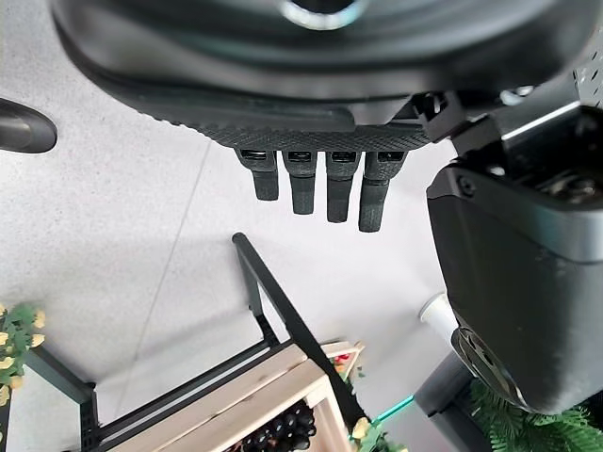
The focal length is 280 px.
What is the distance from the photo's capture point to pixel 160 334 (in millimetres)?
690

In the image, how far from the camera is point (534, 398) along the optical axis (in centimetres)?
7.2

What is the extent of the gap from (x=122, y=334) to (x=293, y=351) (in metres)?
0.43

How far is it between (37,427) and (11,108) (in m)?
0.69

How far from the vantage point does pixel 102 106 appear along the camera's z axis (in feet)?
1.32

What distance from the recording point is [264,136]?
8.7 cm

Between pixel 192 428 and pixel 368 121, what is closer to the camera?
pixel 368 121

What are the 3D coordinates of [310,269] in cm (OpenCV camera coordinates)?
(-2.0, 10.1, 88.1)

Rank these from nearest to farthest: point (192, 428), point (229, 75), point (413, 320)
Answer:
point (229, 75) < point (192, 428) < point (413, 320)

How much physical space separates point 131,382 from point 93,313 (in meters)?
0.27

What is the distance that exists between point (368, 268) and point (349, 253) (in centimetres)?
17.9

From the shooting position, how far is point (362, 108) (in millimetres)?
58

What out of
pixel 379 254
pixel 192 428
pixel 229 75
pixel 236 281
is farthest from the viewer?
pixel 379 254

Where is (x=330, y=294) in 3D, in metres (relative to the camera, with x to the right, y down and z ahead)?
(0.047, 0.206, 1.032)

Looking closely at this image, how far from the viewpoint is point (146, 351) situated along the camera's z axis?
0.70 meters

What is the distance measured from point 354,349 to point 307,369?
0.91 meters

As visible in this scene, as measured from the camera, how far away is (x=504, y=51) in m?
0.04

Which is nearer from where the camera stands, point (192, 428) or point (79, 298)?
point (192, 428)

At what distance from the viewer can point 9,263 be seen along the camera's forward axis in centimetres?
44.2

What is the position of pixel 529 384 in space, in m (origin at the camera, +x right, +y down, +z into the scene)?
(0.052, 0.036, 0.071)

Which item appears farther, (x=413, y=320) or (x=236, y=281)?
(x=413, y=320)

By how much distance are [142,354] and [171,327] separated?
0.10 metres

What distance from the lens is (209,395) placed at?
404 mm
